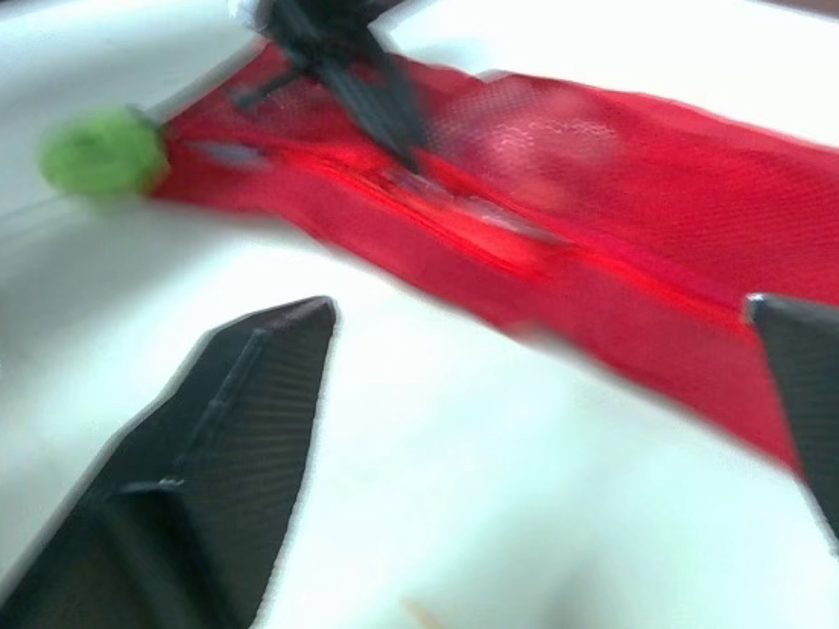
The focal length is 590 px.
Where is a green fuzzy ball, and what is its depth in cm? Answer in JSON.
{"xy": [105, 155], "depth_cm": 30.6}
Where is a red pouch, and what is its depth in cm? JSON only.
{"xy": [561, 248], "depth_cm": 24.9}
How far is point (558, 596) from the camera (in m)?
0.166
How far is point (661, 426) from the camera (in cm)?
20.1
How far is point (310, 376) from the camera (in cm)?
8.9
